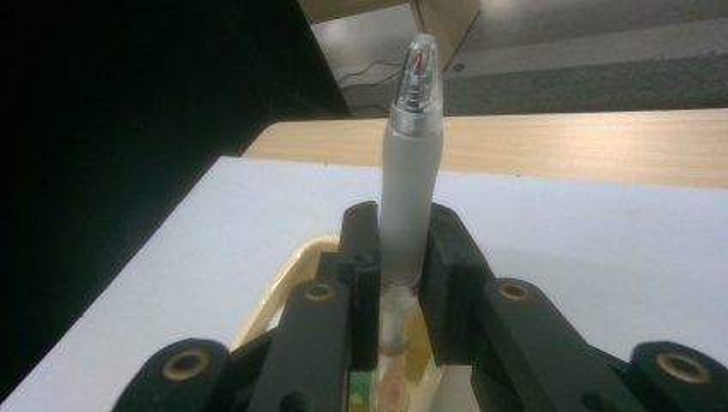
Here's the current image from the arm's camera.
What's the depth of the frosted pen at (412, 181) in this frame (metres)? Just the number.
=> 0.077
Which of the two, the point at (577, 74) or the point at (490, 239), is further from the camera?
=> point at (577, 74)
Tell me if the point at (689, 318) is nearer to the camera than 0.1m.
=> No.
Who is nearer to the camera, the point at (584, 71) or the point at (697, 198)?
=> point at (697, 198)
